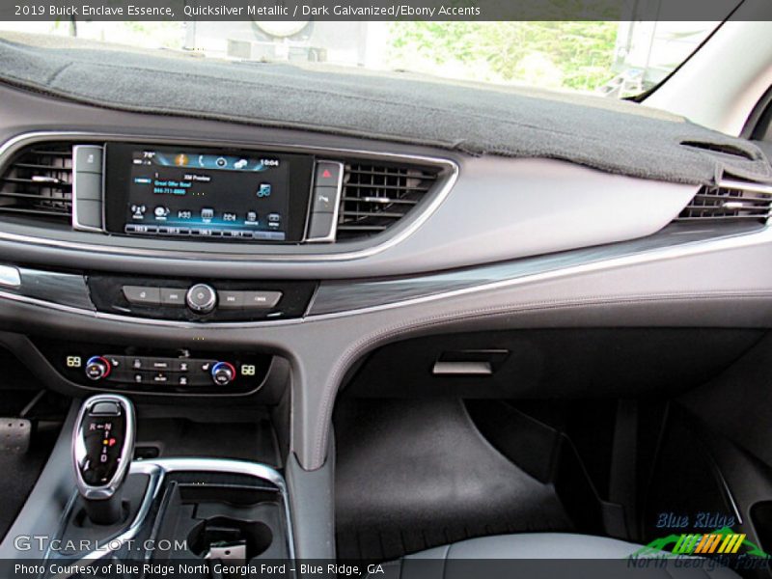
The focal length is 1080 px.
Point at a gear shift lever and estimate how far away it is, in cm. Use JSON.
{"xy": [103, 454], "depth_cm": 103.7}
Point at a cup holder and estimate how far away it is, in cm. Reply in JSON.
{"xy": [230, 536], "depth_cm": 110.4}
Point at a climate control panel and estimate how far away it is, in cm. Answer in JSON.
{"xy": [159, 370], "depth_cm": 110.8}
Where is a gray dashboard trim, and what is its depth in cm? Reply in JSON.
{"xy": [493, 275], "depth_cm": 107.1}
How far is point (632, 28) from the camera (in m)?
1.215
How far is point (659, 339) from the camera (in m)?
1.173
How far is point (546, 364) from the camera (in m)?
1.202
